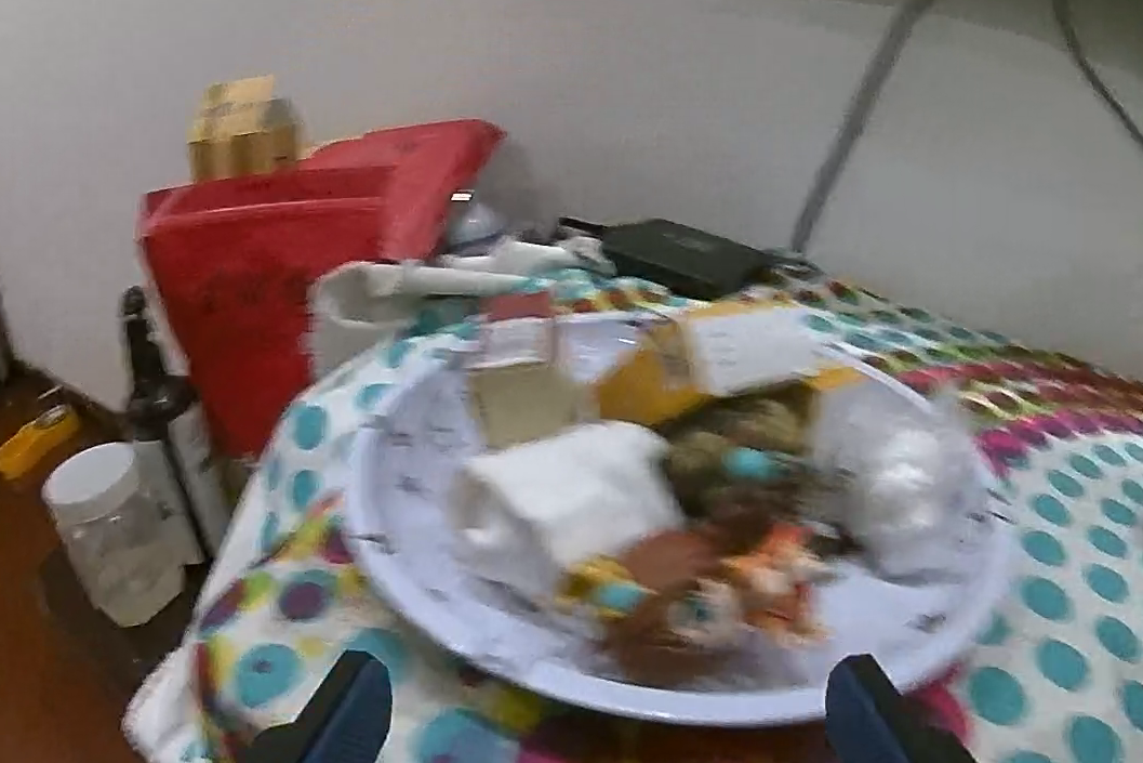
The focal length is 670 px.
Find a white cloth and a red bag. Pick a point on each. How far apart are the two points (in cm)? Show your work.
White cloth: pixel (548, 504), depth ≈ 18.8 cm
Red bag: pixel (236, 251), depth ≈ 35.0 cm
Gap across the image ≈ 25.8 cm
Depth gap = 35.0 − 18.8 = 16.2 cm
Distance = √(gap across the image² + depth gap²) = √(25.8² + 16.2²) = 30.5 cm
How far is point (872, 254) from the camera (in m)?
0.48
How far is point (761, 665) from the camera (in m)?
0.19
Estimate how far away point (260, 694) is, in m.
0.17
